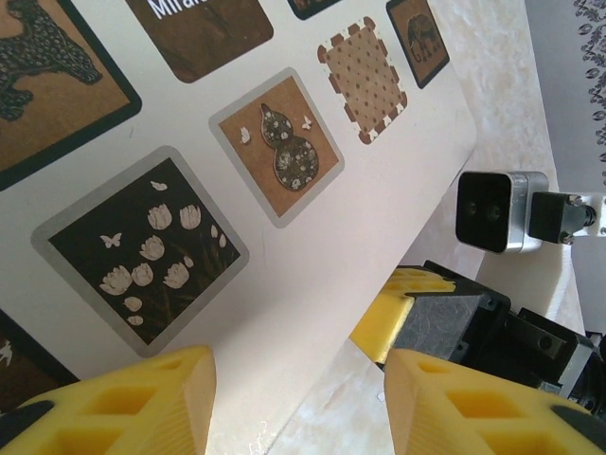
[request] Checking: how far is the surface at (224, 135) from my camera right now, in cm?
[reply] Approximately 10.3cm.
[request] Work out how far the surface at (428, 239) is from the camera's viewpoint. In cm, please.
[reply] Approximately 31.3cm.
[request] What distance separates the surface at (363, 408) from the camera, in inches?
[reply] Approximately 9.9in.
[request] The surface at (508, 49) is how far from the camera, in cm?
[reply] Approximately 44.5cm.
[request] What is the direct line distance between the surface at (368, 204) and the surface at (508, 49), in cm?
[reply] Approximately 43.5cm.
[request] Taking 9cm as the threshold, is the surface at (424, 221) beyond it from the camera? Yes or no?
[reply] Yes.
